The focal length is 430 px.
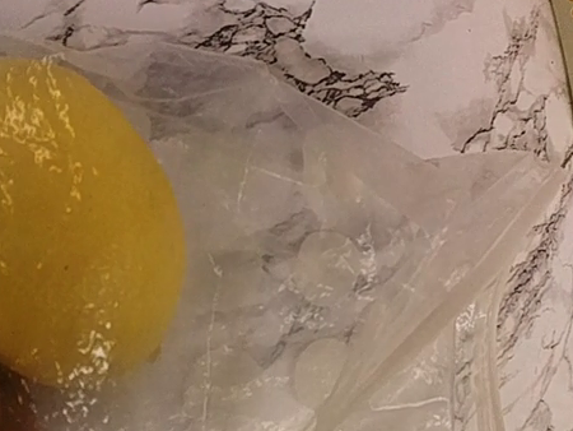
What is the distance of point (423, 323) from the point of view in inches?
7.37

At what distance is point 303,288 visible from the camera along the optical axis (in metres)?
0.157

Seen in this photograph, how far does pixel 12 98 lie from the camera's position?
0.274ft

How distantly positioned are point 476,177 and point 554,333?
13.6 cm

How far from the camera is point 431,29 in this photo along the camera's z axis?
20.4 centimetres

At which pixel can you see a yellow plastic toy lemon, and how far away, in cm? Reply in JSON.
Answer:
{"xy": [24, 219], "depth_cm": 8.6}

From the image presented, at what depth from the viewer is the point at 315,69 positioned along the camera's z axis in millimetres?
167

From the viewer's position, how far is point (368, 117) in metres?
0.178

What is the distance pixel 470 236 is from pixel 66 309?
184mm

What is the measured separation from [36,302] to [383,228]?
0.134 meters

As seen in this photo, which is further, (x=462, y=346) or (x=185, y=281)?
(x=462, y=346)

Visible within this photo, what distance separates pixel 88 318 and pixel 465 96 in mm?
206

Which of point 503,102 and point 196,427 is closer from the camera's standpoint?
point 196,427

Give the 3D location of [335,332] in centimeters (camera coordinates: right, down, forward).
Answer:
(1.9, 4.5, 16.2)

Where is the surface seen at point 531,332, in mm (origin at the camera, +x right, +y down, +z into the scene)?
(154, 71, 232)

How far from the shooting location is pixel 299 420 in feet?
0.497

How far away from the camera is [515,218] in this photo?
226 mm

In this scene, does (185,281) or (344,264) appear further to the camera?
(344,264)
